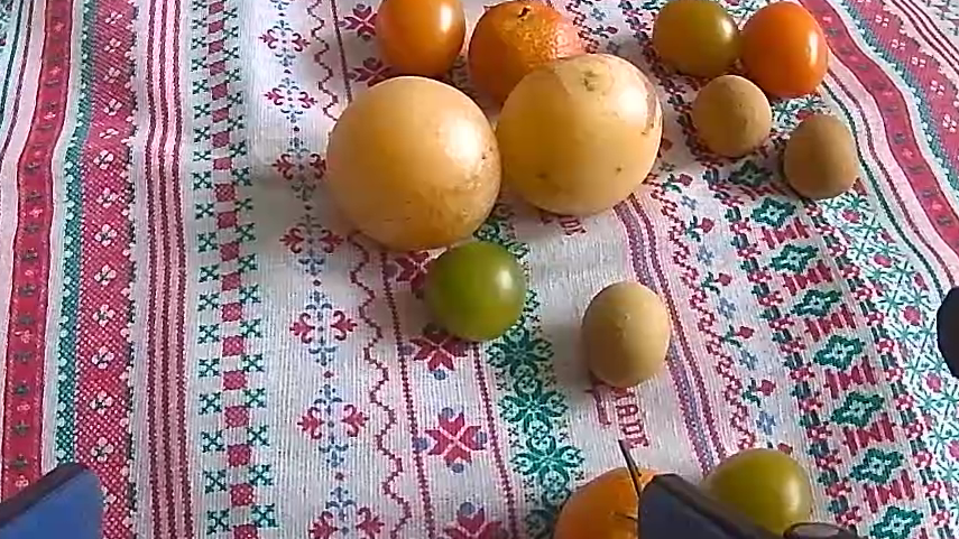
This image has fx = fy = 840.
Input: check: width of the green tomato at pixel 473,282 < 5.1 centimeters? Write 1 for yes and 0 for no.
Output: 1
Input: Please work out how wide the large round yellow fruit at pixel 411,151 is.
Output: ~4.9 centimeters.
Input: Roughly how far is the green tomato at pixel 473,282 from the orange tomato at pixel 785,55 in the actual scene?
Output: ~14.5 centimeters.
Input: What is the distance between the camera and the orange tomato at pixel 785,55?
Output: ~26.0 centimeters.
